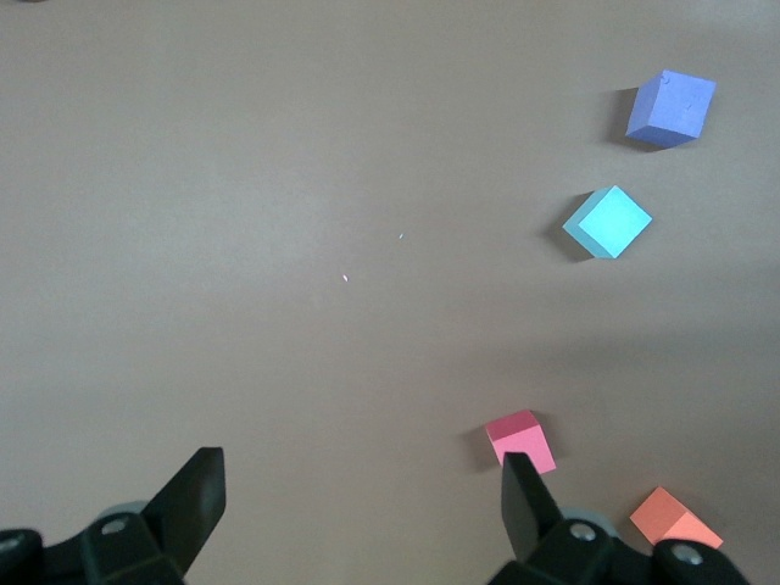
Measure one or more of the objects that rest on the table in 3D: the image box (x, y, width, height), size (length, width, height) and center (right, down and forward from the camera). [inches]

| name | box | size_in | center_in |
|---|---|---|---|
| blue cube | [626, 69, 91, 78] | [2.7, 2.6, 2.5] | [12.6, -8.3, 21.7] |

